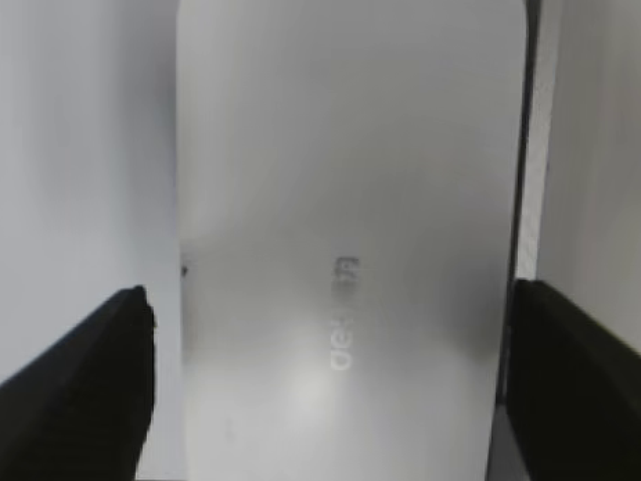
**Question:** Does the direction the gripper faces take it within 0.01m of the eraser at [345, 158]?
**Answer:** No.

